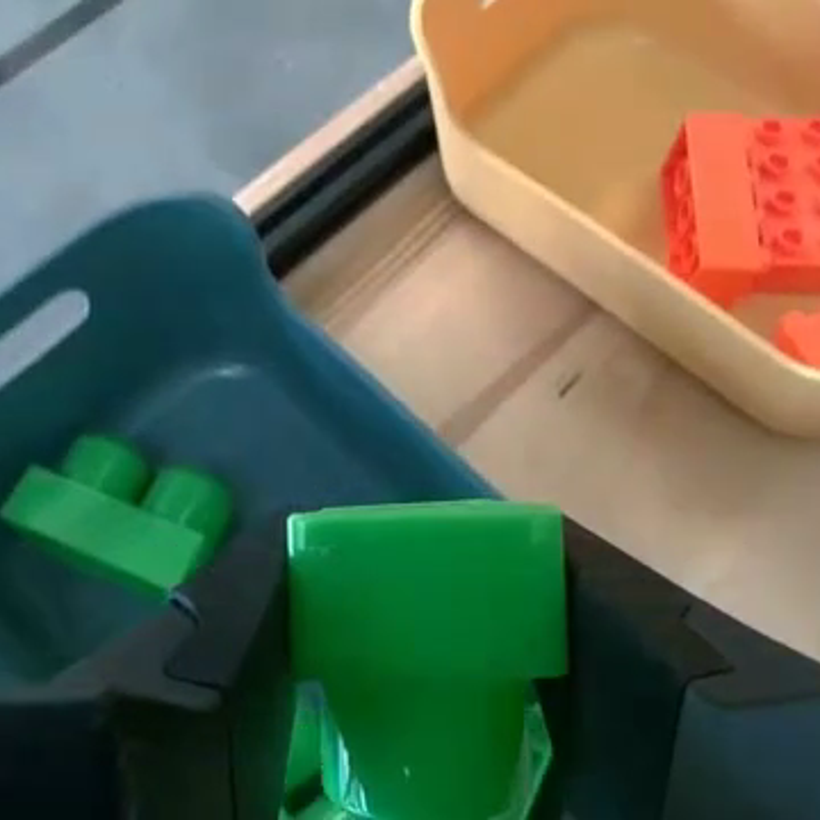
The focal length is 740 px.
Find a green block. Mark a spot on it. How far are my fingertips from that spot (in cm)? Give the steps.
Where the fingertips would meet: at (415, 545), depth: about 11.0 cm
Green block: at (427, 627), depth: about 8.0 cm
Forward = object depth - fingertip depth = 8.0 - 11.0 = -3.0 cm
Right of the fingertips: about -0.1 cm
Down from the fingertips: about 0.4 cm
Total distance = sqrt(forward^2 + right^2 + down^2) = sqrt((-3.0)^2 + (-0.1)^2 + 0.4^2) = 3.0 cm
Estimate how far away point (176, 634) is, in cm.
6.7
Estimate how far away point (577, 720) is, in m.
0.080
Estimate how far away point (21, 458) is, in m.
0.245
